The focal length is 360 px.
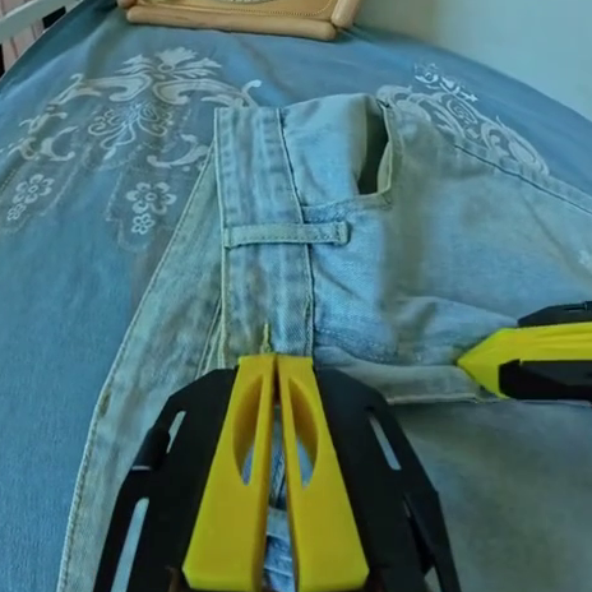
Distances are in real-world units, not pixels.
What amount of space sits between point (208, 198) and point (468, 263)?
191 mm

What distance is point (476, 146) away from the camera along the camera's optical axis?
37.1 centimetres

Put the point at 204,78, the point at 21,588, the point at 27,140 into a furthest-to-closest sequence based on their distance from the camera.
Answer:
the point at 204,78, the point at 27,140, the point at 21,588

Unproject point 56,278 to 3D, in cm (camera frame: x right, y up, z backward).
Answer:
(-15.1, 1.7, -20.0)

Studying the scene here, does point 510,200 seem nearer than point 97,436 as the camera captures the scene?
No

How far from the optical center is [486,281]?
9.43 inches

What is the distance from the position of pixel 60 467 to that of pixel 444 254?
0.270 meters

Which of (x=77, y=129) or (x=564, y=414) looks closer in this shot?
(x=564, y=414)

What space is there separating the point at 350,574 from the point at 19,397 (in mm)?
193

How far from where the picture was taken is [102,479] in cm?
13.6

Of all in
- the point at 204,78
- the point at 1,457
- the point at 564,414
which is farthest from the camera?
the point at 204,78

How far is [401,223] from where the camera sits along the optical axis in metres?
0.232

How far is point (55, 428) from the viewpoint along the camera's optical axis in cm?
15.1

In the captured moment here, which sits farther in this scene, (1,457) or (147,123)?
(147,123)

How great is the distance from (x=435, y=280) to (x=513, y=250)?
10.0 centimetres

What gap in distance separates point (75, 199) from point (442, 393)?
281mm

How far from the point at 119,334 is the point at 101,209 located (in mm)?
107

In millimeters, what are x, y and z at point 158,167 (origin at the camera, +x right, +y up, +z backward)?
(-106, 105, -268)

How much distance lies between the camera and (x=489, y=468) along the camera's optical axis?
0.548 ft

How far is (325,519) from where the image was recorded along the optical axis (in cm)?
6.4

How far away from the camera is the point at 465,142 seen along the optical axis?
36.7cm

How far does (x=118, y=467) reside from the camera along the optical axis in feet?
0.460

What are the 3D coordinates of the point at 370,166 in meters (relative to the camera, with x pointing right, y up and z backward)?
(0.052, 0.092, -0.247)
